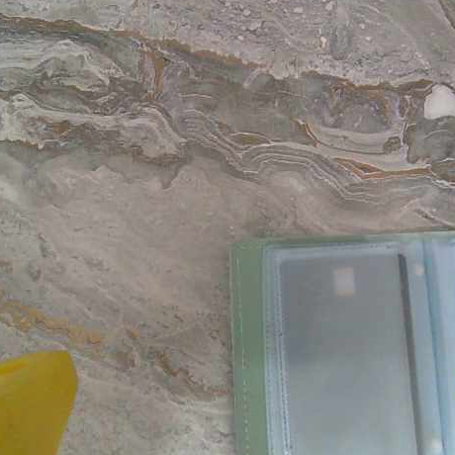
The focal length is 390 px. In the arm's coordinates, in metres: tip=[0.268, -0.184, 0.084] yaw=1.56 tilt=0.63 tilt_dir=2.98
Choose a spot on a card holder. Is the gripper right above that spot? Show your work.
Card holder: pixel (248, 345)
Going straight down, the gripper lands at: (250, 341)
Error right in the image ≈ 0.000 m
Error up in the image ≈ -0.002 m
Image right, in the arm's axes = (cos(yaw), sin(yaw)) = (cos(1.56), sin(1.56)) = (0.011, 1.000)
Image up, in the arm's axes = (-sin(yaw), cos(yaw)) = (-1.000, 0.011)
Move = error right · image right + error up · image up = 0.000 · (0.011, 1.000) + (-0.002) · (-1.000, 0.011) = (0.002, 0.000) m
New position = tip + move = (0.268, -0.184) + (0.002, 0.000) = (0.270, -0.184) m
Length of the move = √(0.002² + 0.000²) = 0.002 m
Lined up (within 0.02 m)? 0.002 < 0.02, so yes
